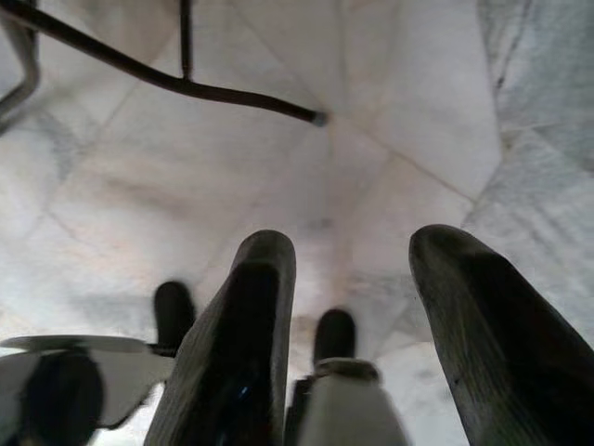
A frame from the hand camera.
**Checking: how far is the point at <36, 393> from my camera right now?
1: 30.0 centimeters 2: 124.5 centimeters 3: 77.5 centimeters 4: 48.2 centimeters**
1

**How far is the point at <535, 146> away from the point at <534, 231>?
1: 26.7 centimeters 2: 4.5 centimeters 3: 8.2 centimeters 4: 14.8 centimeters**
4

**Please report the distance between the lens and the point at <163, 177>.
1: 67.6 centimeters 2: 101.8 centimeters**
1

